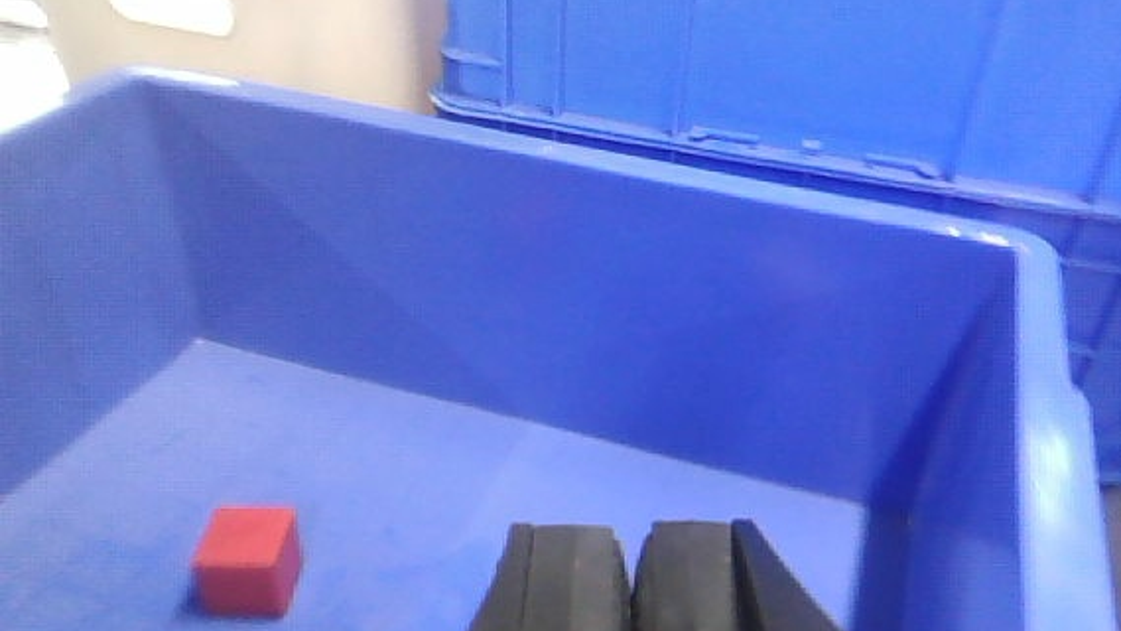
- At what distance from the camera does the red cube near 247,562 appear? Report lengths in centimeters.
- Maybe 41.9 cm.
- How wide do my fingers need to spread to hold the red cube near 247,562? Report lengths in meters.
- I'd estimate 0.045 m.
